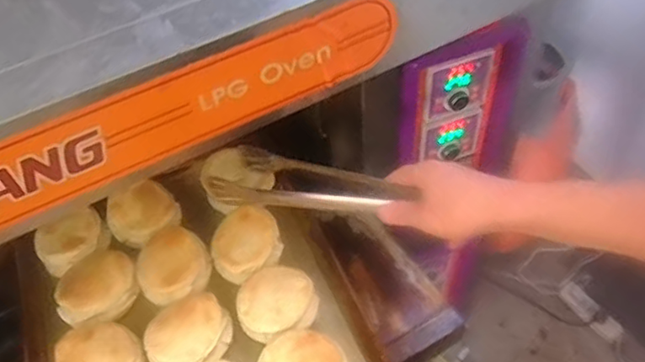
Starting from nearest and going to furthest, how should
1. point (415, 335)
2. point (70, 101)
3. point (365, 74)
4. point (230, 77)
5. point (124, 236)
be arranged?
point (70, 101) → point (230, 77) → point (365, 74) → point (415, 335) → point (124, 236)

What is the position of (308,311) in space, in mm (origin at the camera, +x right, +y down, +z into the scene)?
(-18, 165, 743)

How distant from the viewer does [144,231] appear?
0.860 meters

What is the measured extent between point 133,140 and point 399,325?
0.421m

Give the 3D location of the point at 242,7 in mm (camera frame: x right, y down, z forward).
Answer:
(-74, -162, 547)

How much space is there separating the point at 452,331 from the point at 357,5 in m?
0.434

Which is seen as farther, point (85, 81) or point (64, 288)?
point (64, 288)

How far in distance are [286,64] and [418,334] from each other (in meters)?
0.393

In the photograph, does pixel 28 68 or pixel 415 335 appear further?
pixel 415 335

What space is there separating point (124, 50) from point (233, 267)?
364mm

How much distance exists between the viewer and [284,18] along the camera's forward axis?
543 mm

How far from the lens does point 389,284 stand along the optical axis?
31.62 inches

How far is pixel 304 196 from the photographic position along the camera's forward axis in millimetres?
668

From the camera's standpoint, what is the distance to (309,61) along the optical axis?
1.952 ft

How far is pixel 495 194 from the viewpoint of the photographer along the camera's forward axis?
0.533m

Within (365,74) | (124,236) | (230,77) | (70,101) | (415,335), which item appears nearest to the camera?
(70,101)

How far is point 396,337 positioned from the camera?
753 mm

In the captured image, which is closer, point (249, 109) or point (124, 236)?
point (249, 109)

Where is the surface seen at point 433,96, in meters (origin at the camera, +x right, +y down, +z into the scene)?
(0.152, -0.116, 0.805)

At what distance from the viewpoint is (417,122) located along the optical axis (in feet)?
2.700

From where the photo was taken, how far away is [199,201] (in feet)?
2.934

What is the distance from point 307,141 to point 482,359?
1092 millimetres

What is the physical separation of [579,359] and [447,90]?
3.889 ft
